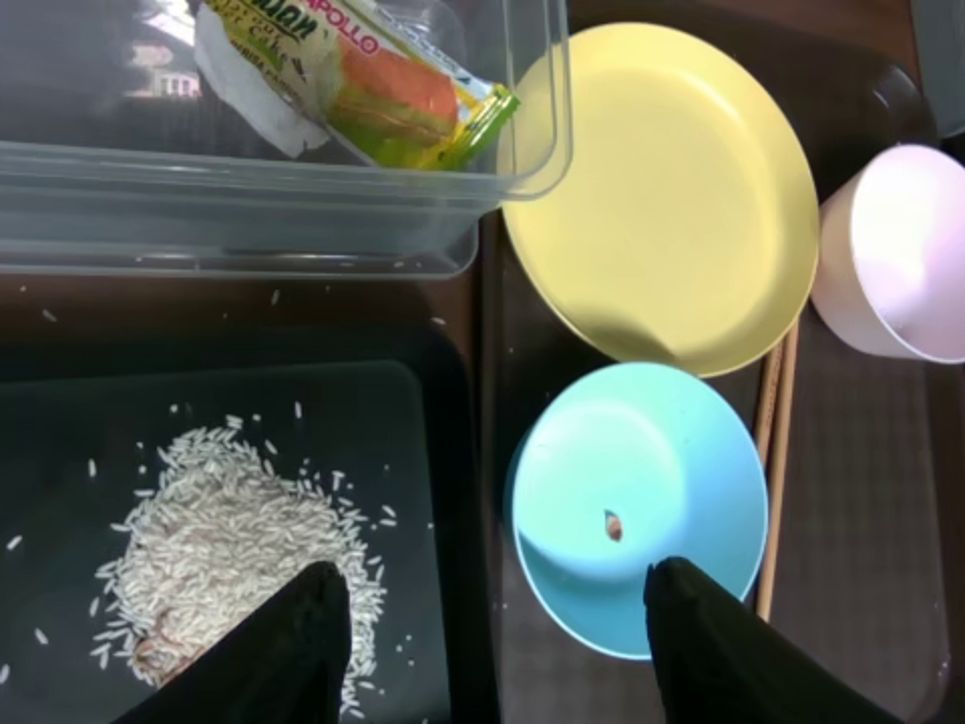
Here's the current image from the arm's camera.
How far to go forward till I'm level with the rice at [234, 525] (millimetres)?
~126 mm.
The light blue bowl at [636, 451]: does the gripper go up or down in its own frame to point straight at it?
Down.
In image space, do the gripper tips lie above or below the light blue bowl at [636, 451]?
Below.
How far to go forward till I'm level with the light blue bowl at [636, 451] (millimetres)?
~194 mm.
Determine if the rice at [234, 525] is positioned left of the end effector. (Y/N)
Y.
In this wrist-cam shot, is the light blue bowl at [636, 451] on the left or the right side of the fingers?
Right.
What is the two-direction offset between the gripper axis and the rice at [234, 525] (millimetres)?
Left 98 mm, then down 94 mm.
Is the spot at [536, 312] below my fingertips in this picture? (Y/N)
N.
